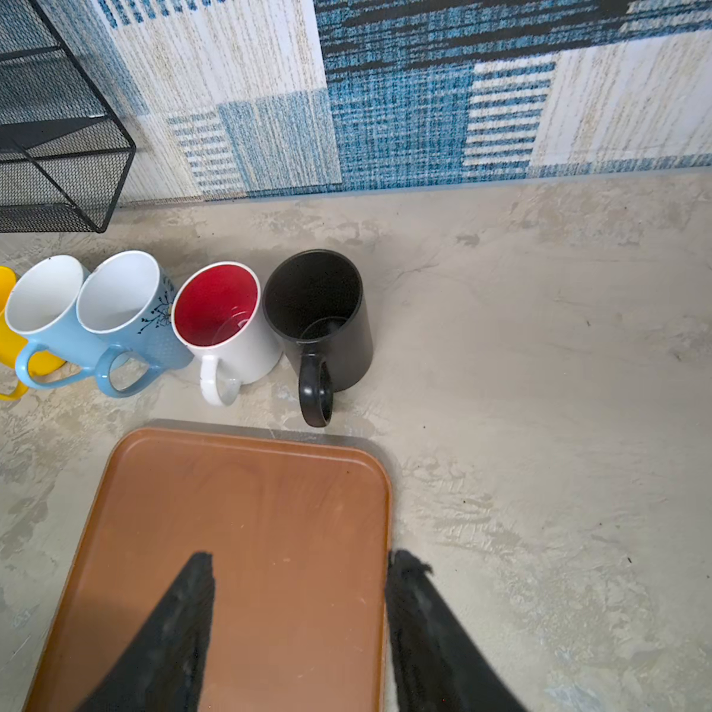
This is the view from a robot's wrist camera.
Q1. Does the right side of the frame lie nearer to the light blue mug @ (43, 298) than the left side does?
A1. no

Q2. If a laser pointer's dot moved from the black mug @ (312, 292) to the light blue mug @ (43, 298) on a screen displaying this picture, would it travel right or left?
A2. left

